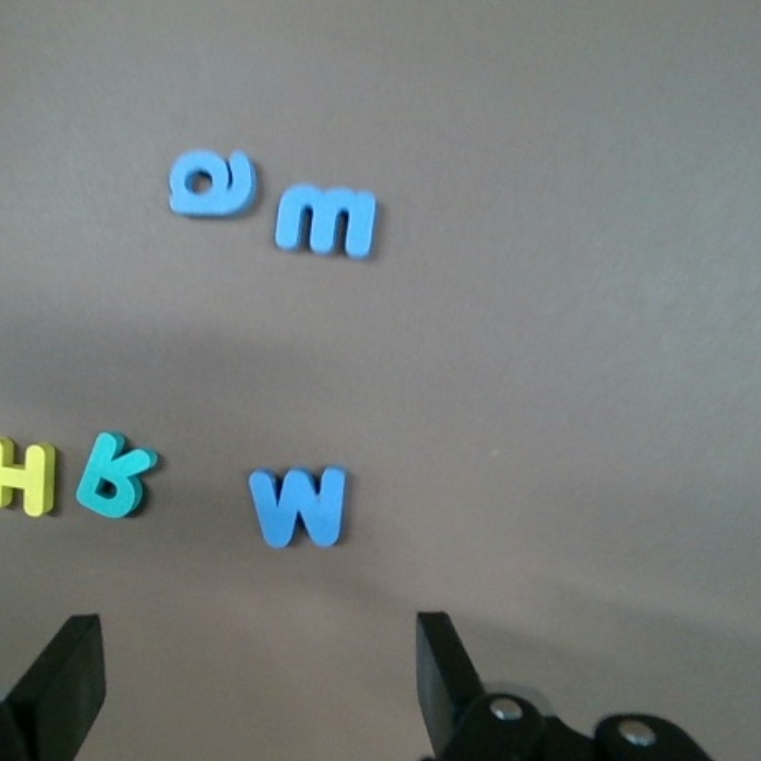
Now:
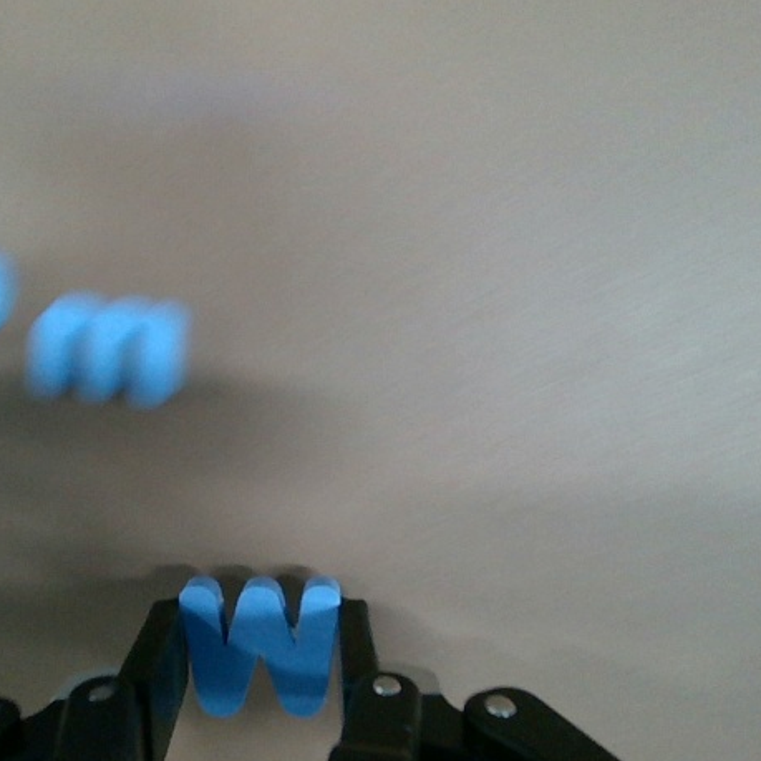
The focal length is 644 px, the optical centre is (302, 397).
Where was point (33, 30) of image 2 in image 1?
out of view
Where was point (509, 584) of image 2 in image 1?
[590, 397]
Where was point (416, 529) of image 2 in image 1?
[528, 356]
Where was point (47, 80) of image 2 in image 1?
[290, 29]
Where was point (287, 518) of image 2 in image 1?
[439, 343]
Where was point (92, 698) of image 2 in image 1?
on the gripper
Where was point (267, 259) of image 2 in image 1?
[438, 163]
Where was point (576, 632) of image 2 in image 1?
[633, 432]
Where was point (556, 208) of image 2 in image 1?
[650, 132]
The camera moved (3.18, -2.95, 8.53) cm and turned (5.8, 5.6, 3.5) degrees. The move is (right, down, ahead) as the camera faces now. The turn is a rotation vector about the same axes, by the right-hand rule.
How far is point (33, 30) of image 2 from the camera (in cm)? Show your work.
Same point in image 1: out of view, so can't triangulate
Depth by eye ≈ 17.3 cm
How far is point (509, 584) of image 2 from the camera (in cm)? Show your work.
Same point in image 1: (590, 397)
Lens distortion: small
Corrected for the turn = (590, 397) rotated by (-5.8, -5.6, -3.5) degrees = (520, 446)
Parallax in y = 446 - 584 = -138 px
Pixels from centre = 446 - 397 = 49 px
Depth = (focal length * move down - pixels from centre * move ahead) / parallax = (644 * (-2.95) - 49 * 8.53) / (-138) = (-1899.8 - 417.97) / (-138) = -2317.77 / (-138) = 16.8 cm
